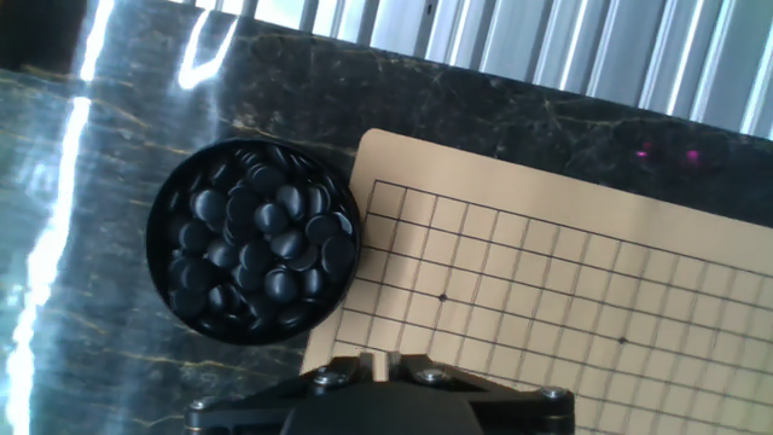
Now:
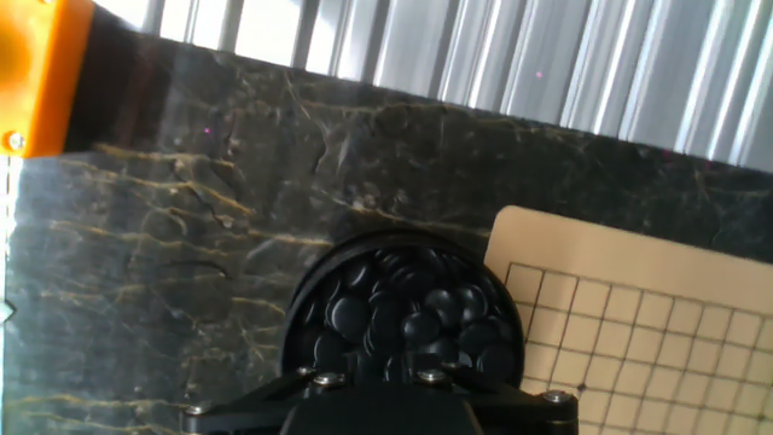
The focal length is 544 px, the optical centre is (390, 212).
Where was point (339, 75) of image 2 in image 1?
[223, 10]
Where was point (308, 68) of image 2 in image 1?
[197, 4]
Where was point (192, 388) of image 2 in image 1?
[95, 279]
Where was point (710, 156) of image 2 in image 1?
[561, 87]
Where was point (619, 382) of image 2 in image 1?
[478, 295]
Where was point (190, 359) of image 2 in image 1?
[94, 252]
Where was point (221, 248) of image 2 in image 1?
[121, 157]
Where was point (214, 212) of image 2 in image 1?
[116, 125]
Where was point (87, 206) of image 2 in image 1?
[14, 116]
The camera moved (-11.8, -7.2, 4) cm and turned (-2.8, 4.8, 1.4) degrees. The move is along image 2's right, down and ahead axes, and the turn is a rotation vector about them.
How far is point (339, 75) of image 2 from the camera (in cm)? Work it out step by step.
In image 1: (223, 10)
Lens distortion: small
With the camera's turn undone = (223, 10) rotated by (2.8, -4.8, -1.4) degrees = (162, -23)
Disparity in x = 162 - 339 = -177 px
Pixels from centre = 162 - 390 = -228 px
Depth = (focal length · move right - pixels from centre · move ahead) / disparity = (544 · (-11.8) - (-228) · 4) / (-177) = (-6419.2 - (-912)) / (-177) = -5507.2 / (-177) = 31.1 cm
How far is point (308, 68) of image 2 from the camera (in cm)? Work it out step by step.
In image 1: (197, 4)
Lens distortion: small
With the camera's turn undone = (197, 4) rotated by (2.8, -4.8, -1.4) degrees = (134, -29)
Disparity in x = 134 - 308 = -174 px
Pixels from centre = 134 - 390 = -256 px
Depth = (focal length · move right - pixels from centre · move ahead) / disparity = (544 · (-11.8) - (-256) · 4) / (-174) = (-6419.2 - (-1024)) / (-174) = -5395.2 / (-174) = 31.0 cm
